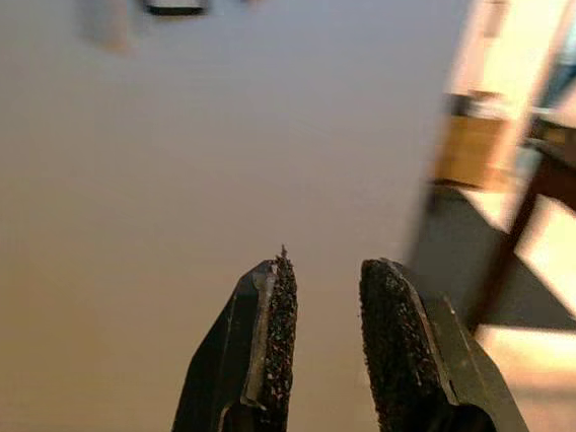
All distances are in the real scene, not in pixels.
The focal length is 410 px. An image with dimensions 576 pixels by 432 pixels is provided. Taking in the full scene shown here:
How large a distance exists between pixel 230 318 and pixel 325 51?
41.6 centimetres

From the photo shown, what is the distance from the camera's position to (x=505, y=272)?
2.762 feet

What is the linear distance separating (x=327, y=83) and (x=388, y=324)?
0.412 metres

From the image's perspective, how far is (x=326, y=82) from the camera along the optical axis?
0.457 metres

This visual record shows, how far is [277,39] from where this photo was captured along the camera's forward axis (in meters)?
0.435

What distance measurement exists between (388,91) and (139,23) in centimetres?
27.6

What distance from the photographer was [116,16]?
423 mm

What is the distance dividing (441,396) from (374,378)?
0.023 meters

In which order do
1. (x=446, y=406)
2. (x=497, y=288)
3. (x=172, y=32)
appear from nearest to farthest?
(x=446, y=406), (x=172, y=32), (x=497, y=288)

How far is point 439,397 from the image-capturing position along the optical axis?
0.218 ft

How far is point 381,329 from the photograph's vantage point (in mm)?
86

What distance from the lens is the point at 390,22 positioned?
42.8 centimetres

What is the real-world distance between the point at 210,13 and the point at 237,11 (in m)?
0.028

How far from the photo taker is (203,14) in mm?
423

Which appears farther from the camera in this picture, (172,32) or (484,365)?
(172,32)

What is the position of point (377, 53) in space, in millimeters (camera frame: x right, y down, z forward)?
(96, -175, 442)

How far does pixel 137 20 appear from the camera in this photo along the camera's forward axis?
425 millimetres

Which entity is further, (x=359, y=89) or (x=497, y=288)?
(x=497, y=288)

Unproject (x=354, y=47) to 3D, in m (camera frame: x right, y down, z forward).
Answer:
(0.071, -0.180, 0.440)

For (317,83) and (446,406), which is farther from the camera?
(317,83)

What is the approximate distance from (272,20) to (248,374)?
16.71 inches

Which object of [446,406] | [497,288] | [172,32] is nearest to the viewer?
[446,406]

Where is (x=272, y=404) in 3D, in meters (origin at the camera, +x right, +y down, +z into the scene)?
(-0.003, 0.033, 0.071)
